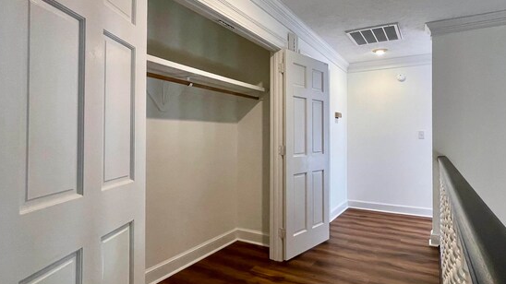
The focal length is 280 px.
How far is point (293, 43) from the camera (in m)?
2.863
